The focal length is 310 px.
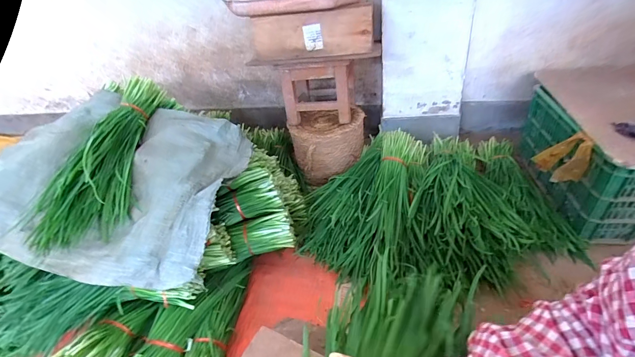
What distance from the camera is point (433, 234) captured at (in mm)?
800

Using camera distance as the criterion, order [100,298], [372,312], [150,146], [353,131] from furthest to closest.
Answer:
[353,131] > [150,146] > [100,298] > [372,312]

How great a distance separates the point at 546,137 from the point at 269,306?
97.8 centimetres

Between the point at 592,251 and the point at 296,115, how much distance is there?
95.0 centimetres

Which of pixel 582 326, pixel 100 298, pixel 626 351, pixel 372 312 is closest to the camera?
pixel 626 351

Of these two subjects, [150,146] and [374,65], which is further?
[374,65]

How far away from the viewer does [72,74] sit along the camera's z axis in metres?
1.563

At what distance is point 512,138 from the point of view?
4.134 feet

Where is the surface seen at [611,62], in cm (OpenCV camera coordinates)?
(99.3, -38.9, 105.6)

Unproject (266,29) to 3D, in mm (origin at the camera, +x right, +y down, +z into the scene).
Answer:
(-151, -442, 931)

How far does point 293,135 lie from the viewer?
3.641ft

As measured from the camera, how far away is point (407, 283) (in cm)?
48.8

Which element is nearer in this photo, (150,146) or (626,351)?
(626,351)

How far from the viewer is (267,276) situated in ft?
2.901

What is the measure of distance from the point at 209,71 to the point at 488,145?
3.877ft

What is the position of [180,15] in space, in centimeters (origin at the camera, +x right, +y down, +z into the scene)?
(-55.4, -65.9, 126.4)

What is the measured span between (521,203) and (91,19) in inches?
70.31

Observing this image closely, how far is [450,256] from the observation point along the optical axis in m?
0.765

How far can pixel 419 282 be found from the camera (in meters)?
0.476

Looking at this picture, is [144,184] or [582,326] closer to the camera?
[582,326]

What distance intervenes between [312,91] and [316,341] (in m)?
0.929

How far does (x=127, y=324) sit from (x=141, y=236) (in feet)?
0.680

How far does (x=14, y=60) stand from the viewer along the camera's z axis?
1529 mm
